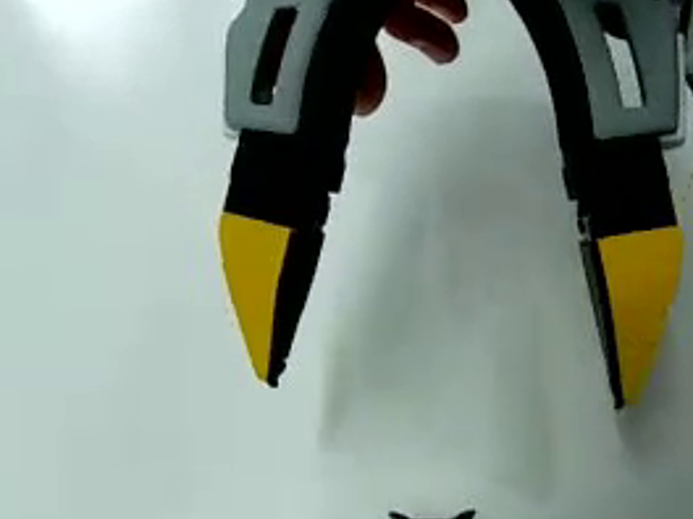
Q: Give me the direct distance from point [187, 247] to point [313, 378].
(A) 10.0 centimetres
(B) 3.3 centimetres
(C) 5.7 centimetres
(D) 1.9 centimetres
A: A
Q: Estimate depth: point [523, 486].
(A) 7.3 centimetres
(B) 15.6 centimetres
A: B
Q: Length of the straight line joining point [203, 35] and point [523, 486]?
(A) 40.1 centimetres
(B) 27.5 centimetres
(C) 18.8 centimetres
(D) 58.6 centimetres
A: A
